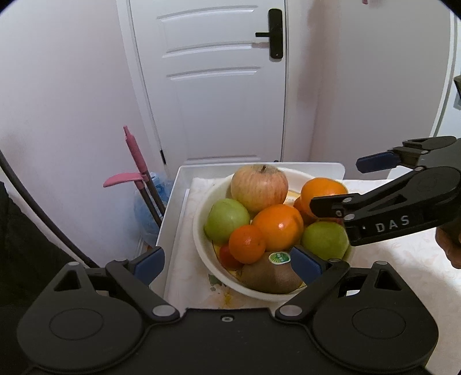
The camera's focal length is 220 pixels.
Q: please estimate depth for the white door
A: 102.1 cm
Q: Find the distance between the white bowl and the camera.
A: 22.5 cm
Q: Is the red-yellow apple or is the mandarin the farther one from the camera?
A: The red-yellow apple
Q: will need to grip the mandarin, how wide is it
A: 3.6 cm
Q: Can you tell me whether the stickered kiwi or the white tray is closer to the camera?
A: The stickered kiwi
